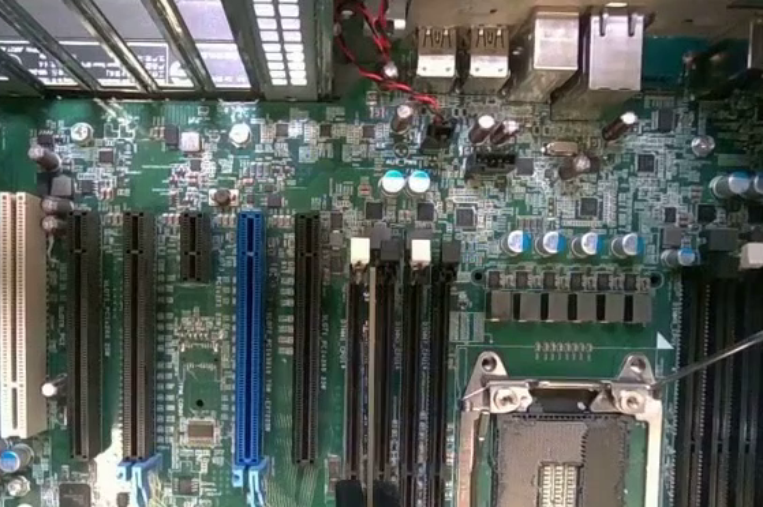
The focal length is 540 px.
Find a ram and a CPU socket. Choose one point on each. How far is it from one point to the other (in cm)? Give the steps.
Ram: at (377, 397), depth ≈ 19.8 cm
CPU socket: at (557, 479), depth ≈ 20.0 cm
Difference in the image plane ≈ 7.5 cm
Depth difference = 20.0 - 19.8 = 0.2 cm
Total distance = √(difference in the image plane² + depth difference²) = √(7.5² + 0.2²) = 7.5 cm
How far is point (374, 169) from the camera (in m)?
0.198
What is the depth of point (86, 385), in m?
0.191
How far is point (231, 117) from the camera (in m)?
0.197
